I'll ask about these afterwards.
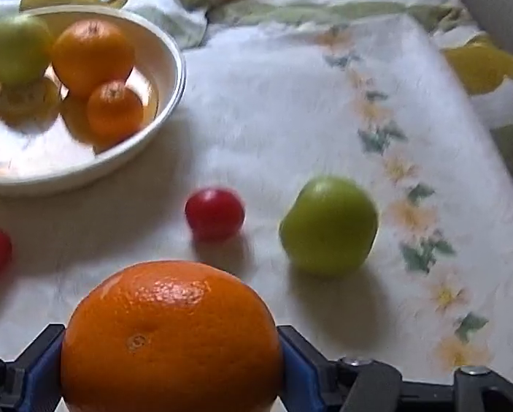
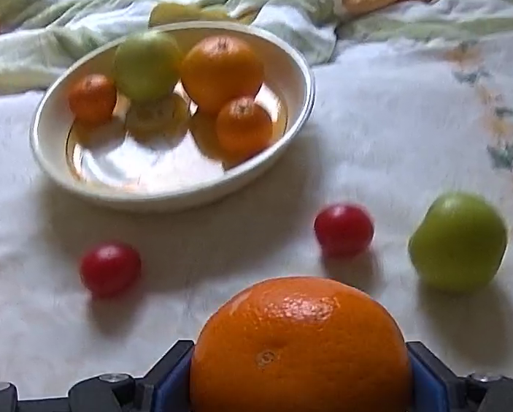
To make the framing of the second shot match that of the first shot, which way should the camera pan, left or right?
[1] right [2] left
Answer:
1
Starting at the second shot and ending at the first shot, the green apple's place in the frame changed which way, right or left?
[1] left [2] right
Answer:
1
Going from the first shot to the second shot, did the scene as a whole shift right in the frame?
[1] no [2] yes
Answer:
2
